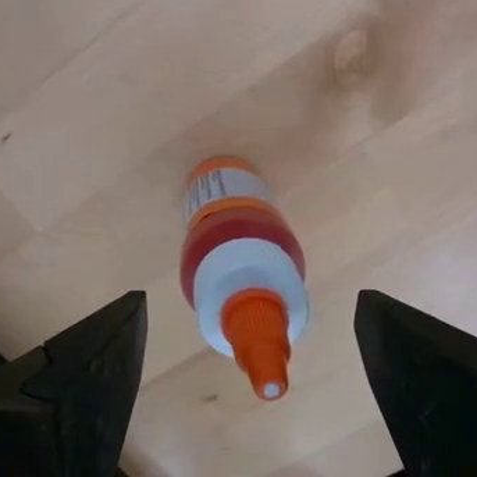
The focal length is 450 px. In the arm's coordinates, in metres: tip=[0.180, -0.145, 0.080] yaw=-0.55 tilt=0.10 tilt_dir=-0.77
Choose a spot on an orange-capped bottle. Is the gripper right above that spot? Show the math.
Orange-capped bottle: at (237, 260)
Going straight down, the gripper lands at: (237, 310)
Offset right in the image ≈ 0.000 m
Offset up in the image ≈ 0.011 m
Image right, in the arm's axes = (cos(yaw), sin(yaw)) = (cos(-0.55), sin(-0.55)) = (0.853, -0.523)
Image up, in the arm's axes = (-sin(yaw), cos(yaw)) = (0.523, 0.853)
Move = offset right · image right + offset up · image up = 0.000 · (0.853, -0.523) + 0.011 · (0.523, 0.853) = (0.006, 0.009) m
Goal = tip + move = (0.180, -0.145) + (0.006, 0.009) = (0.186, -0.136) m
Length of the move = √(0.006² + 0.009²) = 0.011 m
Lined up (within 0.02 m)? 0.011 < 0.02, so yes
